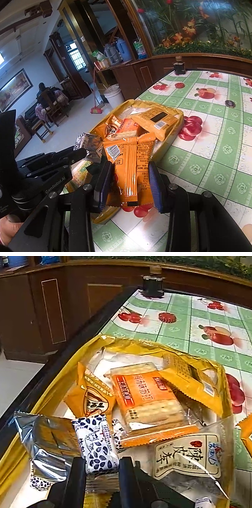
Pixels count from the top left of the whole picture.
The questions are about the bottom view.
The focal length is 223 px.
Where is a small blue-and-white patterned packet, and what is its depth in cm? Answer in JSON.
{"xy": [97, 447], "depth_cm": 12.1}
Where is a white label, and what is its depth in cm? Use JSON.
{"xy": [188, 458], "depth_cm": 16.8}
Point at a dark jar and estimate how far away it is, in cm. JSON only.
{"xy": [153, 284], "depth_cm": 53.2}
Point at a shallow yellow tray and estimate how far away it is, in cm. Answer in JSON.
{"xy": [42, 402], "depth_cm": 21.8}
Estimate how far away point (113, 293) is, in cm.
125.1
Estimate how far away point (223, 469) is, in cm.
16.0
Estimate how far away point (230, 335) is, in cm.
40.3
